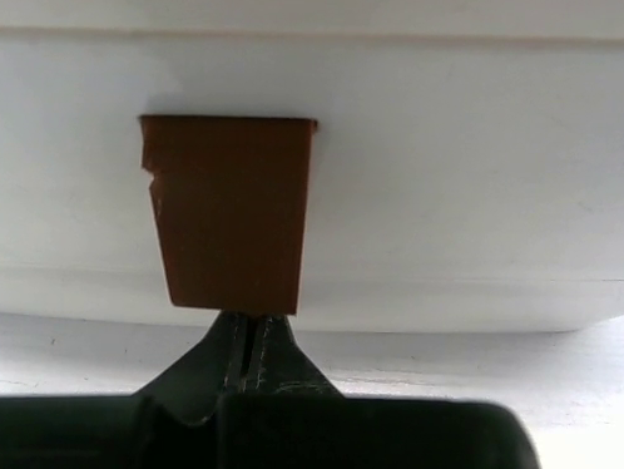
* **real distance the point at 233,292 to the point at 9,151:** 42 mm
* **excess range of the point at 608,340 relative to the point at 132,131:** 123 mm
* **the point at 312,368 distance from viewpoint:** 92 mm
